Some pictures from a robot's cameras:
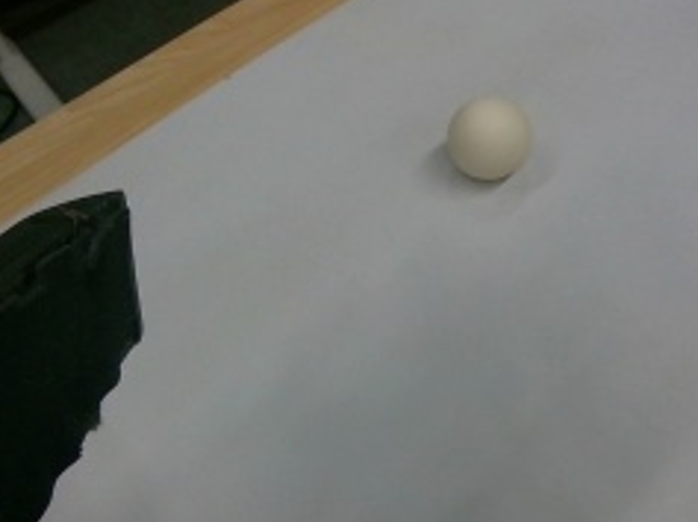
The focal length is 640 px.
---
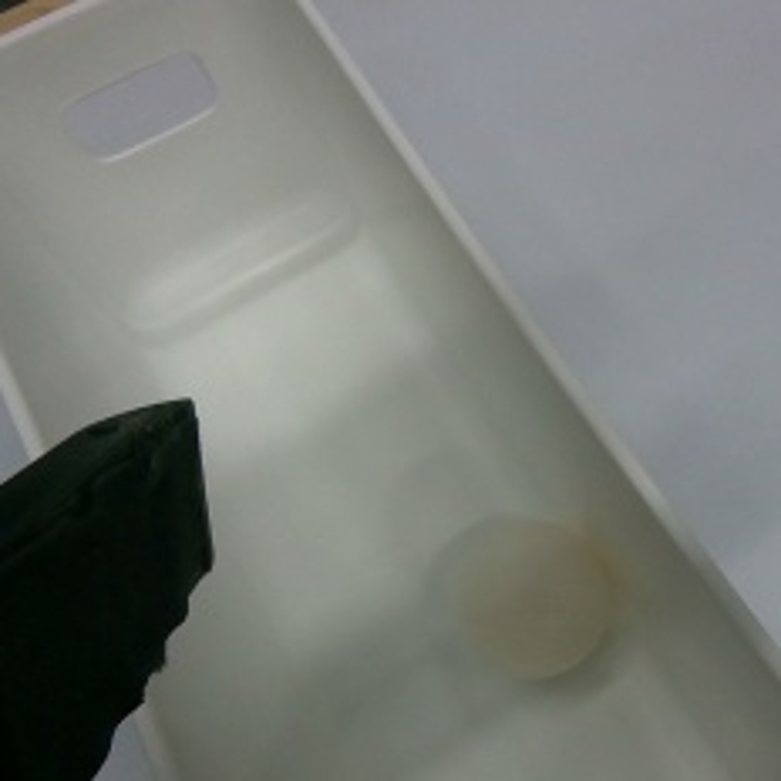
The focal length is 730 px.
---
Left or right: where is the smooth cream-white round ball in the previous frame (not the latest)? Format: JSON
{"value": "right"}
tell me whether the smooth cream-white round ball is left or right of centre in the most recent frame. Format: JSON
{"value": "right"}
